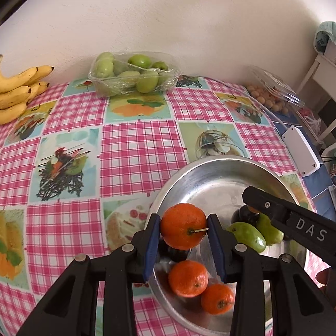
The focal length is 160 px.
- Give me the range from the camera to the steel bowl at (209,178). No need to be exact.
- 21 cm
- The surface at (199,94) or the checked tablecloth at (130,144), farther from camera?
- the surface at (199,94)
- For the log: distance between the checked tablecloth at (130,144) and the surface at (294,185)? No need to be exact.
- 31 cm
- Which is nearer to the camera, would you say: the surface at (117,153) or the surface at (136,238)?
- the surface at (136,238)
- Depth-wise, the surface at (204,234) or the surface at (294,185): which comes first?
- the surface at (204,234)
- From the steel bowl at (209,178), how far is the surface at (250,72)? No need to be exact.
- 39 cm
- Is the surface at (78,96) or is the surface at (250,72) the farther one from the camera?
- the surface at (250,72)
